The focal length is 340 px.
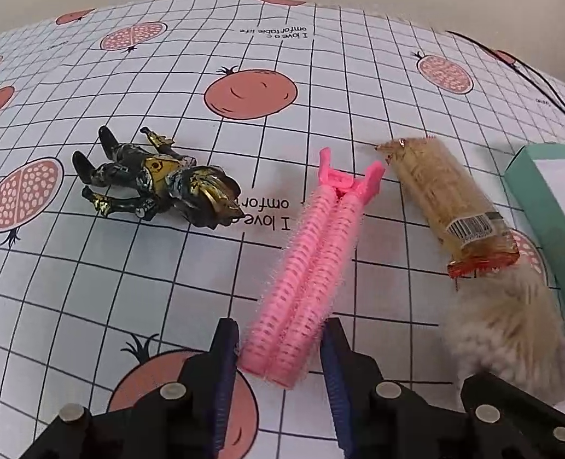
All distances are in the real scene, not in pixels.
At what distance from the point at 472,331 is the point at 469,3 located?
1.462ft

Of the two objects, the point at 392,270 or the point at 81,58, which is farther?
the point at 81,58

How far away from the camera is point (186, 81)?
240 millimetres

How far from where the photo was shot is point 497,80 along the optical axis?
291 mm

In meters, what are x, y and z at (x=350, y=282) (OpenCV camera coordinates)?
(0.033, 0.025, 0.160)

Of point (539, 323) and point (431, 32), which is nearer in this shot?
point (539, 323)

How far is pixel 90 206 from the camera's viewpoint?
0.573 ft

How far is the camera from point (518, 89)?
11.35 inches

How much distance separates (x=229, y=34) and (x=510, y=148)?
0.276 m

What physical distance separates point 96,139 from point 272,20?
216 millimetres

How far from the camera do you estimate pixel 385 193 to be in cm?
19.0

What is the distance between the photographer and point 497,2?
12.22 inches

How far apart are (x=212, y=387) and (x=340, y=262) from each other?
6.7 cm

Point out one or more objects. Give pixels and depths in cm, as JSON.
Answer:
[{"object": "pink hair roller", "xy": [310, 271], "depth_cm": 12.2}, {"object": "tablecloth", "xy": [4, 359], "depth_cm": 12.2}]

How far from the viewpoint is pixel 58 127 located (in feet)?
0.693

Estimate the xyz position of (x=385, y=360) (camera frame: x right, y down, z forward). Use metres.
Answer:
(0.047, 0.059, 0.140)

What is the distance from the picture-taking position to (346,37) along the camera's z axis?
0.297 metres

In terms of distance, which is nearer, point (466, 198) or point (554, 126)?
point (466, 198)
